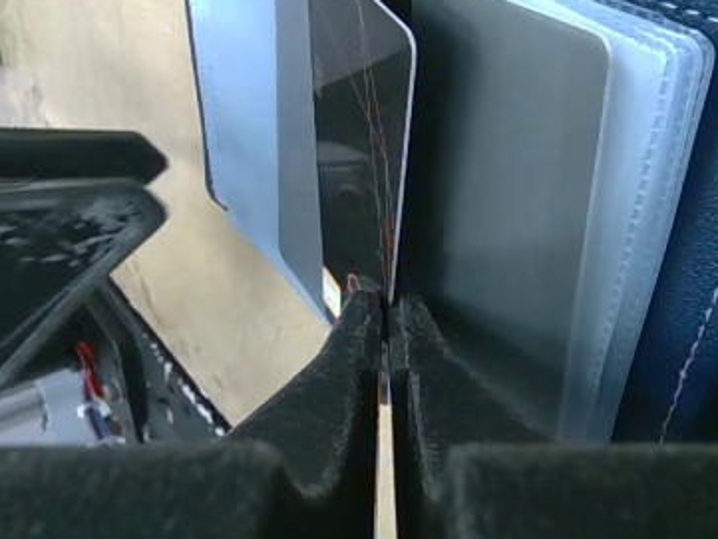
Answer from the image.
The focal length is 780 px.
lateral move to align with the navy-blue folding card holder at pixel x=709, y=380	42 mm right
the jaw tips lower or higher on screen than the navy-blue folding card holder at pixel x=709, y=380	higher
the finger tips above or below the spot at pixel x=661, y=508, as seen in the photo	above
